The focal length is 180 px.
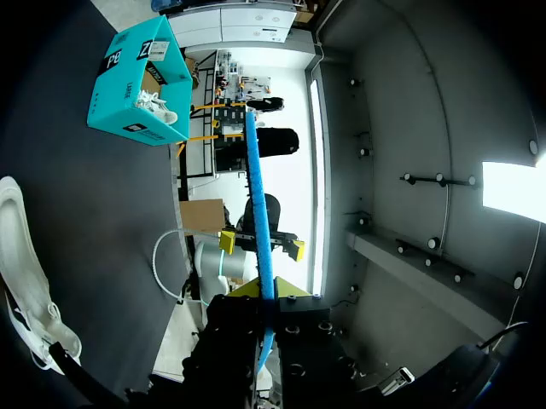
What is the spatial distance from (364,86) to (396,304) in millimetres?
3822

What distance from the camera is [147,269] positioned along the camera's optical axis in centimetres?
48.2

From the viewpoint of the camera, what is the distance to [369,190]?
2.873 meters

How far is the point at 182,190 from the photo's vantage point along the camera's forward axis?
2987 millimetres

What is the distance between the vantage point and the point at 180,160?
293.8 cm

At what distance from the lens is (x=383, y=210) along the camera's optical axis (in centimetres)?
254.9

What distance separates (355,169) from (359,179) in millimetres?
214

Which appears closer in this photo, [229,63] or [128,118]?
[128,118]

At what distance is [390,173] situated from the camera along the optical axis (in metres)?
2.306

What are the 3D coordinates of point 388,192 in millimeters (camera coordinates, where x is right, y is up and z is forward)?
(1842, 250, 2390)

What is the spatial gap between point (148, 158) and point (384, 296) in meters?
3.541

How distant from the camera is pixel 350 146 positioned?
3.012m

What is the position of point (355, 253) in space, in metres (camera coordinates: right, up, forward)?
(1.714, -0.910, 3.312)

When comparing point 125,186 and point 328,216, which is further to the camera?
point 328,216

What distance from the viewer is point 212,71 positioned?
2697 millimetres

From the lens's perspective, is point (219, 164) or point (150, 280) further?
point (219, 164)

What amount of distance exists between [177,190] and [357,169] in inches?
124.12
